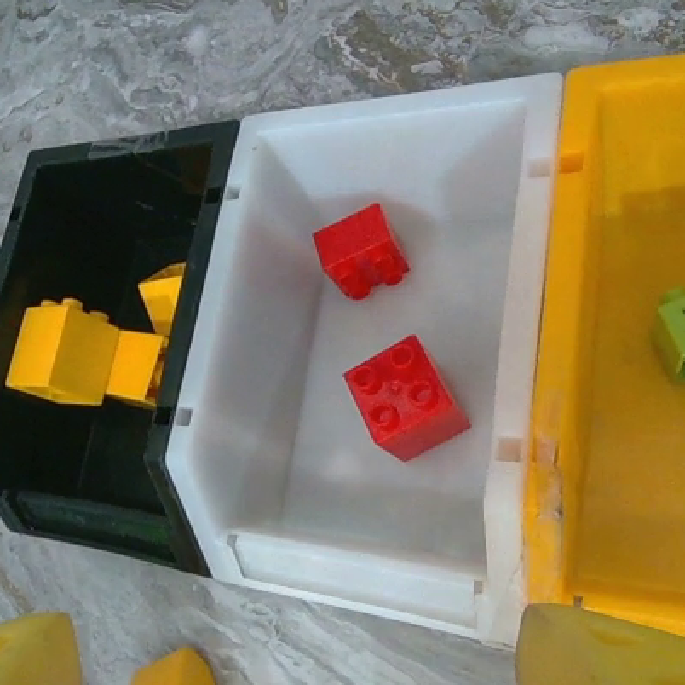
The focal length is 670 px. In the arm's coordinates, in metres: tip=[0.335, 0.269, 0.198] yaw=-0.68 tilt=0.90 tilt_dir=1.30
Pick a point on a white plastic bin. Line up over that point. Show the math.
White plastic bin: pixel (305, 493)
Spot straight below the gripper: (493, 635)
Offset right in the picture ≈ -0.080 m
Offset up in the picture ≈ 0.060 m
Picture right, in the arm's axes = (cos(yaw), sin(yaw)) = (cos(-0.68), sin(-0.68)) = (0.778, -0.629)
Picture up, in the arm's axes = (-sin(yaw), cos(yaw)) = (0.629, 0.778)
Move = offset right · picture right + offset up · picture up = -0.080 · (0.778, -0.629) + 0.060 · (0.629, 0.778) = (-0.025, 0.097) m
Target = tip + move = (0.335, 0.269) + (-0.025, 0.097) = (0.310, 0.366) m
Distance to move = √((-0.025)² + 0.097²) = 0.100 m
Lined up before the move (within 0.02 m)? 0.100 ≥ 0.02, so no
